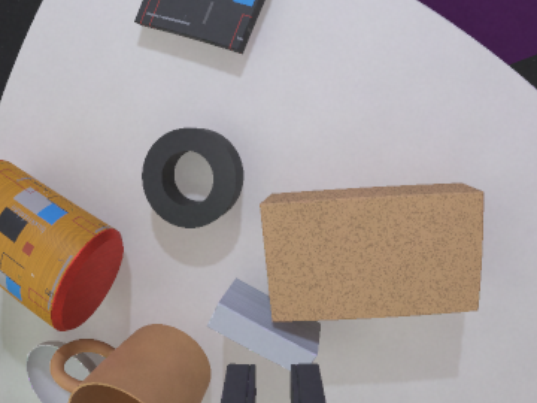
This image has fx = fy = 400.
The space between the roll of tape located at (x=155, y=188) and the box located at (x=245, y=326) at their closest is 40 millimetres.
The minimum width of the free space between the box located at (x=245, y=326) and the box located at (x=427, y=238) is 4 millimetres.
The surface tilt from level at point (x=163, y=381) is 89 deg.
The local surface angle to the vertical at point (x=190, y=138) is 90 deg.
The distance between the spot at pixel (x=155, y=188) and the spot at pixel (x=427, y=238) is 153 millimetres.
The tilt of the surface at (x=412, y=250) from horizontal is 0 deg.
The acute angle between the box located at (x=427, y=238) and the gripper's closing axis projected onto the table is 5 deg.
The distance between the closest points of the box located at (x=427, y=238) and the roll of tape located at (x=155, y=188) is 18 millimetres.
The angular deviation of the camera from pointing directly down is 13 deg.
